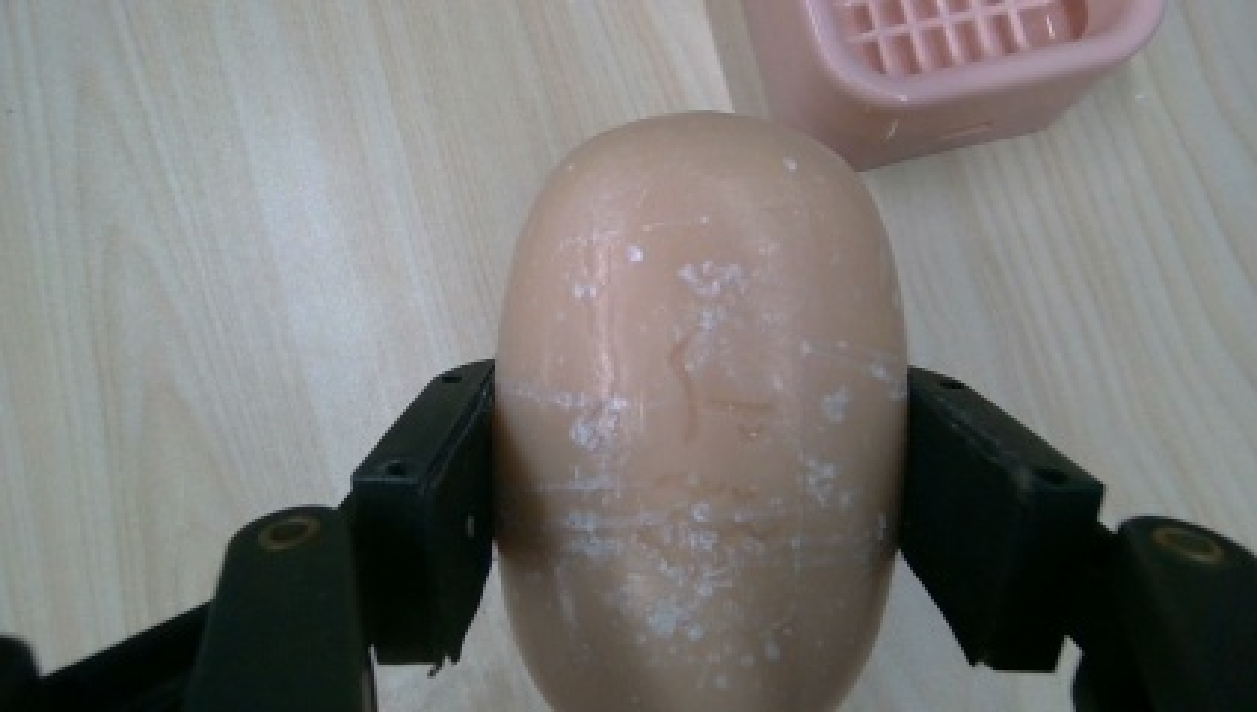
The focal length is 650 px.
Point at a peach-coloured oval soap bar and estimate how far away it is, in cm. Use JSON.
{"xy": [701, 425], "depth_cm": 7.1}
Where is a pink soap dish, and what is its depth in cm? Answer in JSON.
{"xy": [905, 78], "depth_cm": 13.9}
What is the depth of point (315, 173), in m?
0.17
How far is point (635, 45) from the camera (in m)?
0.18
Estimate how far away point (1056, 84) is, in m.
0.15
